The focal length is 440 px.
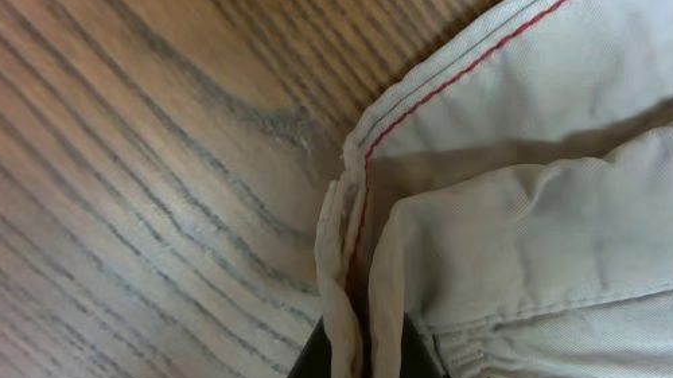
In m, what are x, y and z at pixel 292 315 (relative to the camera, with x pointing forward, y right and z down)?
(0.110, -0.011, 0.031)

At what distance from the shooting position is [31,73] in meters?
0.10

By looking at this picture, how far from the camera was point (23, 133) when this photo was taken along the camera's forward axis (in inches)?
4.01

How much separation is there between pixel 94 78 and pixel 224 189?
0.04 meters

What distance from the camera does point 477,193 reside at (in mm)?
96

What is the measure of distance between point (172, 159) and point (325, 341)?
0.05 meters

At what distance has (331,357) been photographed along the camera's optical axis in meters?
0.07

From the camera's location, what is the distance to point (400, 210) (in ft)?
0.32

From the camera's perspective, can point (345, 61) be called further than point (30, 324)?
No

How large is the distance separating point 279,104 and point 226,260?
40 mm

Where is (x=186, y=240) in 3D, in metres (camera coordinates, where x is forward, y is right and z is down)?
(0.106, -0.035, 0.012)

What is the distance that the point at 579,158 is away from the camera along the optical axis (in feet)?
0.31

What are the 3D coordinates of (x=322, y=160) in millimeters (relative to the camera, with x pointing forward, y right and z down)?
(99, -3, -6)

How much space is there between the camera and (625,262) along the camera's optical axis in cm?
9.9

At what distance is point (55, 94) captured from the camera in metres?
0.10

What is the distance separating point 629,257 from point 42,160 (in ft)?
0.45

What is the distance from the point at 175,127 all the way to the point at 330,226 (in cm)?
4.1

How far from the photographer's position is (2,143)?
10.3cm

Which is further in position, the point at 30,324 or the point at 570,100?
the point at 30,324

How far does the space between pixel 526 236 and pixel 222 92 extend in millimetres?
76
